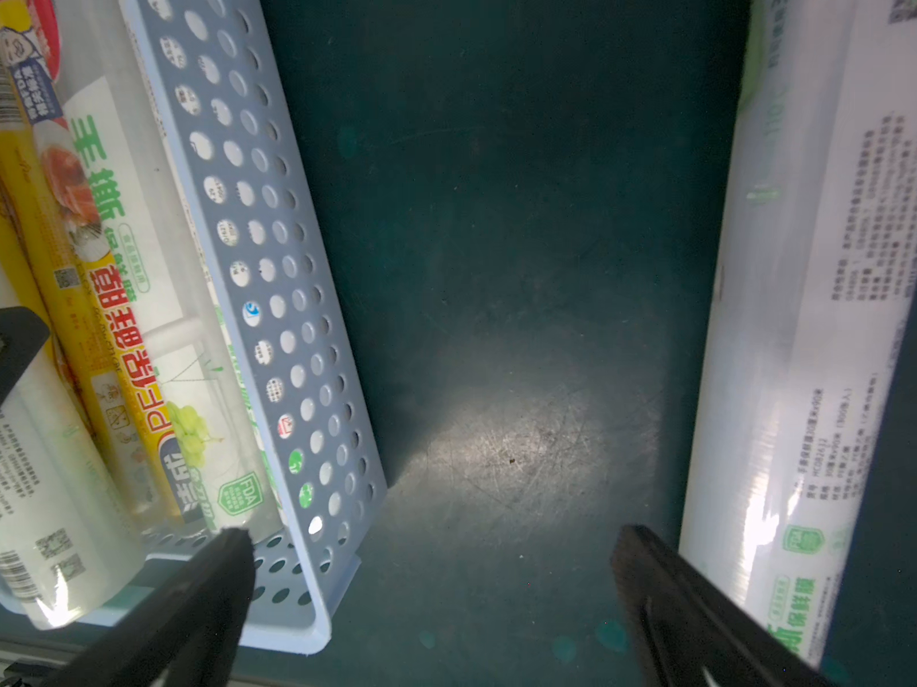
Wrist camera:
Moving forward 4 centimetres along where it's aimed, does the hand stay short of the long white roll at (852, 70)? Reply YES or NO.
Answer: YES
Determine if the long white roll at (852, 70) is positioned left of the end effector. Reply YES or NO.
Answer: NO
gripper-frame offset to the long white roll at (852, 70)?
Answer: right: 11.4 centimetres / up: 10.2 centimetres / forward: 6.4 centimetres
